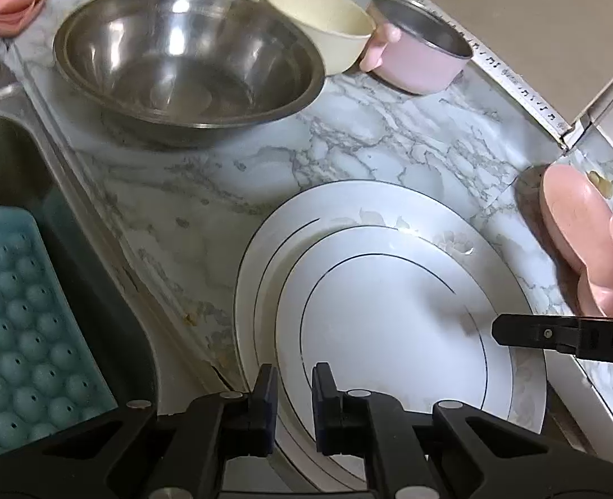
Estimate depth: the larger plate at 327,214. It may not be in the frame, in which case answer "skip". roughly 24.7cm
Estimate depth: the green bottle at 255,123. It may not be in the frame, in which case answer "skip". skip
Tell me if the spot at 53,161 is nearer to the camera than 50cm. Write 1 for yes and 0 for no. 1
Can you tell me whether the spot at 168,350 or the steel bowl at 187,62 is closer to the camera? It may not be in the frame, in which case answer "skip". the spot at 168,350
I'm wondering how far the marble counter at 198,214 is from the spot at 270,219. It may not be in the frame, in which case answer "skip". roughly 5.2cm
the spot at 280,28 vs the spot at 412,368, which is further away the spot at 280,28
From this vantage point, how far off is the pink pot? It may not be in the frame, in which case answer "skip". roughly 36.1cm
